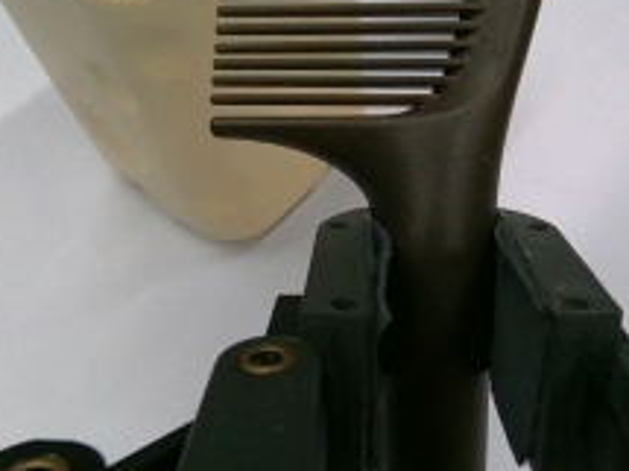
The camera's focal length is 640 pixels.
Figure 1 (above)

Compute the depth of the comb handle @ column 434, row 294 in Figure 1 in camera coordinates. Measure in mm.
95 mm, roughly.
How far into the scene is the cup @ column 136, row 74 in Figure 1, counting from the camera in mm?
About 160 mm.
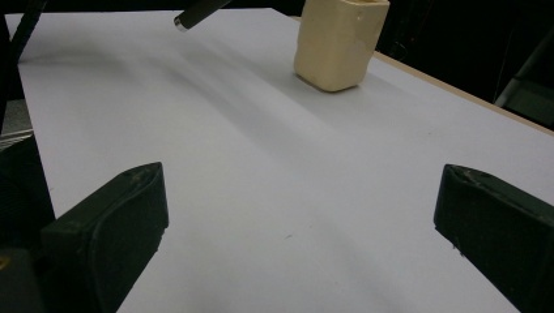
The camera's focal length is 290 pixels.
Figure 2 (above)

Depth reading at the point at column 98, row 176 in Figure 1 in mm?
The depth is 257 mm.
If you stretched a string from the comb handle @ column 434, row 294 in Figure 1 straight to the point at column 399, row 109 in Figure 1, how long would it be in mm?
~28 mm
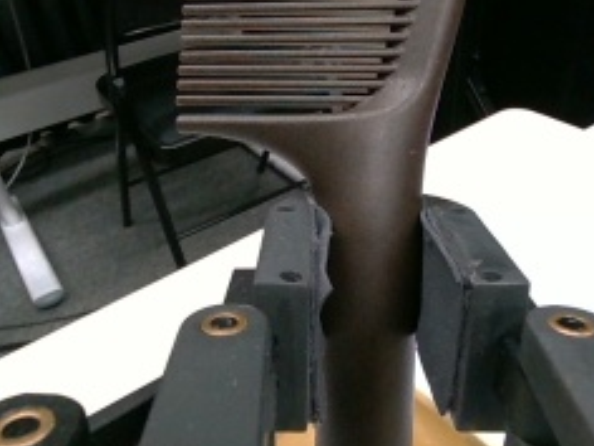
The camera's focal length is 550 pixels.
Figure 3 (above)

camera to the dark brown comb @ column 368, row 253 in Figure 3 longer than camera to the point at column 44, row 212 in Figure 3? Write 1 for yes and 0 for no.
0
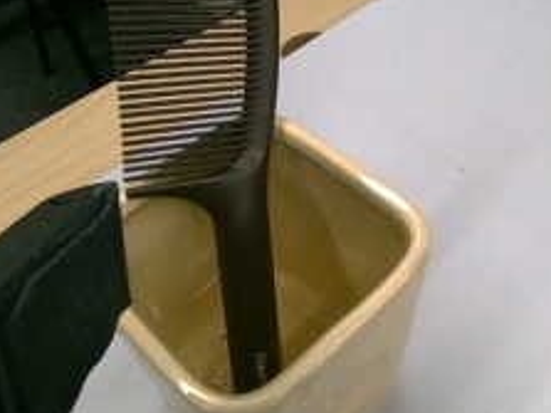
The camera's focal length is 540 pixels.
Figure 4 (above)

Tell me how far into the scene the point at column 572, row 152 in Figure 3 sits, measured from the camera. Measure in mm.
Somewhere near 439 mm.
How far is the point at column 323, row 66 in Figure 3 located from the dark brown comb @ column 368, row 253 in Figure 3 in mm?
Roughly 34 mm.
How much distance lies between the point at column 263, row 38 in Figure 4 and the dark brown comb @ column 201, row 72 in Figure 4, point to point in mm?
About 20 mm apart.
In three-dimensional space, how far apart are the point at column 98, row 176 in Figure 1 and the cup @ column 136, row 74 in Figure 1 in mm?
Just about 106 mm.
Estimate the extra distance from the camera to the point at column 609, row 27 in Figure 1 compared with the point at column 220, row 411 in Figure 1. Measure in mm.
I'd say 204 mm.
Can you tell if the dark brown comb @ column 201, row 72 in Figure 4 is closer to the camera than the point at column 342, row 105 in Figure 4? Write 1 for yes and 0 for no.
1
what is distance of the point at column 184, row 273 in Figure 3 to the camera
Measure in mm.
386 mm from the camera.
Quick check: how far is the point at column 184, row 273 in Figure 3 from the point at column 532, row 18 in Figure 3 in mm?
roughly 1161 mm
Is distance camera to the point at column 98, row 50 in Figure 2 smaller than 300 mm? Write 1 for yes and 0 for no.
0
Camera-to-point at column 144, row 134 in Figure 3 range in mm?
Estimated at 1051 mm.
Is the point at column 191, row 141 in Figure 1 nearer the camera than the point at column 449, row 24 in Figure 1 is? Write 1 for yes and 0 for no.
0
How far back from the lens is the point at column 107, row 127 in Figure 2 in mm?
Looks like 258 mm.
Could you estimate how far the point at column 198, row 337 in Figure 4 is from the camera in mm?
Approximately 234 mm.
